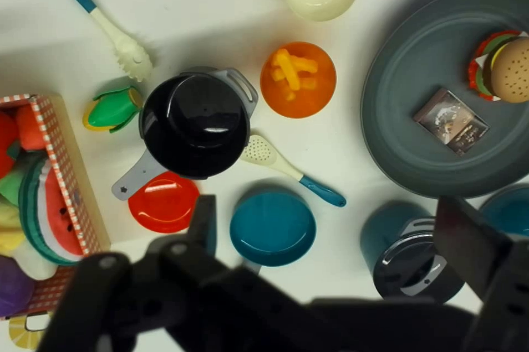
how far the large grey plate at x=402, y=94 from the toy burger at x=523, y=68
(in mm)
122
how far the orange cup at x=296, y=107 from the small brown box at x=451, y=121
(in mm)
201
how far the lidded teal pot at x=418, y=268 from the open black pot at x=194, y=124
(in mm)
322
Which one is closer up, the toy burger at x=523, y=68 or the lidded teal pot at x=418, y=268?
toy burger
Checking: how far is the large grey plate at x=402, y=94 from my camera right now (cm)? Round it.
49
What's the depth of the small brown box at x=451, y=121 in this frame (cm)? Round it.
48
